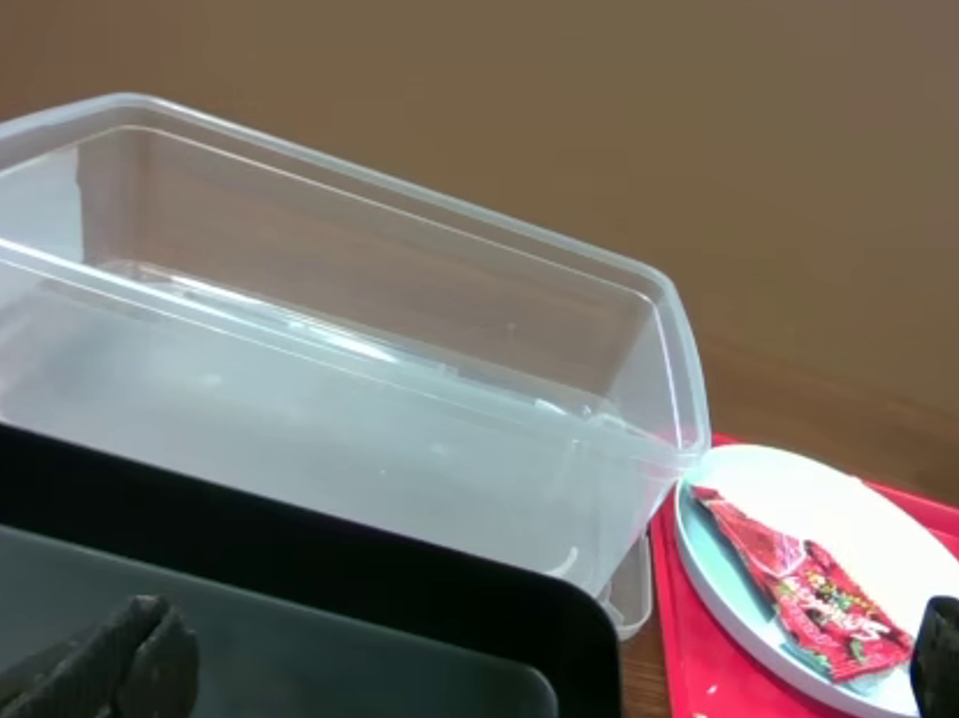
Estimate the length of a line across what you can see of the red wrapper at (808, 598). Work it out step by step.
Real size ≈ 13.1 cm
Endpoints: (700, 487), (879, 671)
Size in pixels = √((879 − 700)² + (671 − 487)²) = 257 px
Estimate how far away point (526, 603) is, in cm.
28.8
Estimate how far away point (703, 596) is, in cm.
35.2
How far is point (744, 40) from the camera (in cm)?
53.3
